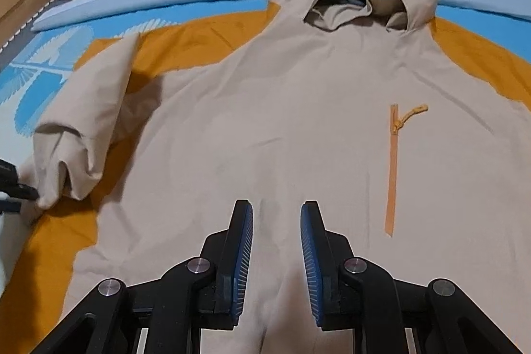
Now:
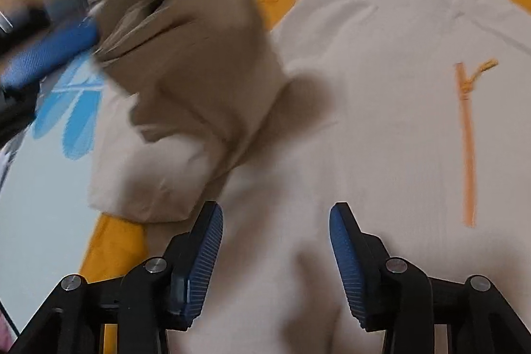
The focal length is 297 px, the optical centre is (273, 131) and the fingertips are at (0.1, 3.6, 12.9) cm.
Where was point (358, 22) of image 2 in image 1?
[314, 57]
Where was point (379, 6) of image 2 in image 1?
[335, 47]
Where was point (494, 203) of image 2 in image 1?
[411, 218]
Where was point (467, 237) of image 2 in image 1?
[387, 241]
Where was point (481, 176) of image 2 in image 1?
[401, 195]
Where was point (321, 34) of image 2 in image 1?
[279, 62]
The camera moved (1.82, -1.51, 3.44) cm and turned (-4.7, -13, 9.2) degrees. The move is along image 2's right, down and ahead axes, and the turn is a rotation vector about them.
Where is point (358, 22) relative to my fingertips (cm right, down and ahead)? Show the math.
Same point in image 1: (314, 57)
Lens distortion: too large to triangulate
Depth ≈ 27.5 cm
Right of the camera ≈ 8.6 cm
Down from the camera ≈ -10.9 cm
From the fingertips = (right, down, depth) − fingertips = (8.6, -10.9, 27.5) − (0.1, 3.6, 12.9) = (8.5, -14.5, 14.6) cm
Between the fingers? no
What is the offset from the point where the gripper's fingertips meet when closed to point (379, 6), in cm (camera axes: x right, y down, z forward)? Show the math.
Same point in image 1: (335, 47)
Lens distortion: too large to triangulate
Depth ≈ 27.5 cm
Right of the camera ≈ 11.1 cm
Down from the camera ≈ -13.0 cm
From the fingertips = (right, down, depth) − fingertips = (11.1, -13.0, 27.5) − (0.1, 3.6, 12.9) = (11.0, -16.6, 14.6) cm
Between the fingers? no
